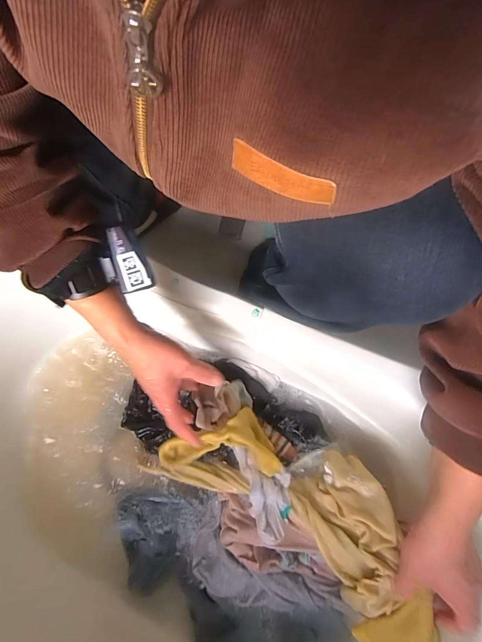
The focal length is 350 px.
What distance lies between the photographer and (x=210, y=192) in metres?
0.222

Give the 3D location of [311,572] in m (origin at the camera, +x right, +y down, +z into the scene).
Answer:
(0.101, 0.363, 0.504)

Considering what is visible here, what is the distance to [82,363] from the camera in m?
0.577

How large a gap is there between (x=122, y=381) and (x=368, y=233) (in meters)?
0.486

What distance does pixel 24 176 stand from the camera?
0.275m

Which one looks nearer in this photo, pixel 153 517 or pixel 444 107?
pixel 444 107

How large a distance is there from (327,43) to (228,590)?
604 mm

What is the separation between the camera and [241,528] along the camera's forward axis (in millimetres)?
491

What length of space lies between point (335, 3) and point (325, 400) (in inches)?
20.16

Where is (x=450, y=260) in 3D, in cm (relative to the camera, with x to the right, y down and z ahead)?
(12.5, -3.6, 21.4)

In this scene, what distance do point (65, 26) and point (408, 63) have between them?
0.519 feet

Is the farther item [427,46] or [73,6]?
[73,6]

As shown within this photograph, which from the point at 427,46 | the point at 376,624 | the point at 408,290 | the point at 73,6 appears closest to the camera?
the point at 427,46

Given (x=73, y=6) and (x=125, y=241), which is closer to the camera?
(x=73, y=6)

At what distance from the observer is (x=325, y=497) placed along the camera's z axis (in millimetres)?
488

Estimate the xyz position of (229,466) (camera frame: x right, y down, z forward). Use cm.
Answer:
(-1.9, 22.8, 53.8)

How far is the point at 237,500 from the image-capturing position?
0.513 m

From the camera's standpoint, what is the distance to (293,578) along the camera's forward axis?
495 mm

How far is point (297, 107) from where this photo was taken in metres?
0.153

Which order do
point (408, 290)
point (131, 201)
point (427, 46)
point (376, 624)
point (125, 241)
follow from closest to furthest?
point (427, 46) < point (408, 290) < point (125, 241) < point (376, 624) < point (131, 201)

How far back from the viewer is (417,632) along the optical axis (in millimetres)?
392

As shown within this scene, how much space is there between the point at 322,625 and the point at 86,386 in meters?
0.500

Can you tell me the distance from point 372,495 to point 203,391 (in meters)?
0.260
